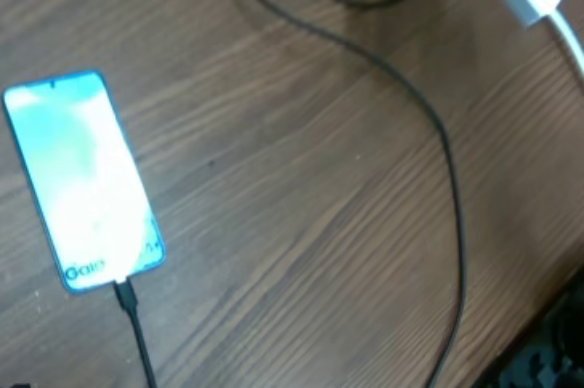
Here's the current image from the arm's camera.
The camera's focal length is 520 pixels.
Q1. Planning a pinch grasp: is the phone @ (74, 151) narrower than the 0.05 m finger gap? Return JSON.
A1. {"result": false}

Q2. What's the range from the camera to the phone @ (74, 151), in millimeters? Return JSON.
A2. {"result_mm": 384}

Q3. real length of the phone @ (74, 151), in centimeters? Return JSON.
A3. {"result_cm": 15.8}

